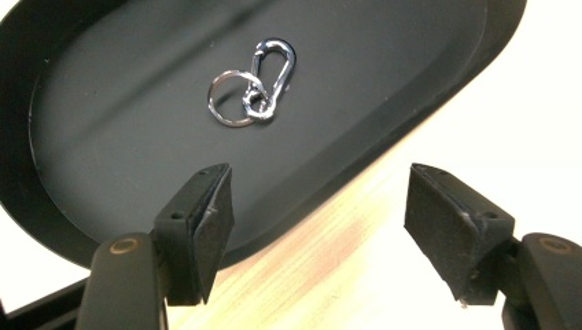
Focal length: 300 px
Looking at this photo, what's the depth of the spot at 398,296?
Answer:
17.0 cm
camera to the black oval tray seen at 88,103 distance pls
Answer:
15.5 cm
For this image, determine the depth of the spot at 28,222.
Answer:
12.4 cm
